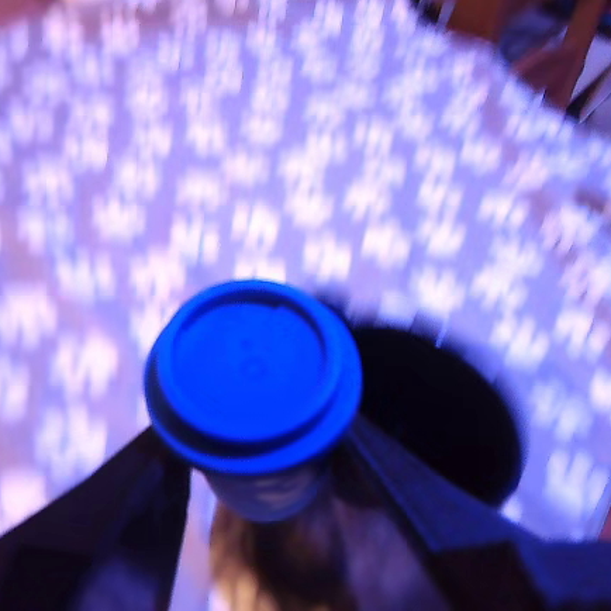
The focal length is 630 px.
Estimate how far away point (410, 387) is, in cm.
26.4
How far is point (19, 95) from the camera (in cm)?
45.6
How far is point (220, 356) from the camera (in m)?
0.101
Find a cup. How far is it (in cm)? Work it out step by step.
Position in the image: (252, 370)
Edges: (179, 310), (327, 457)
Size in pixels = sqrt((327 - 179)^2 + (457 - 310)^2) = 209 px
Real size: about 3.3 cm
Depth = focal length * real size / size in pixels = 630 * 3.3 / 209 = 9.9 cm
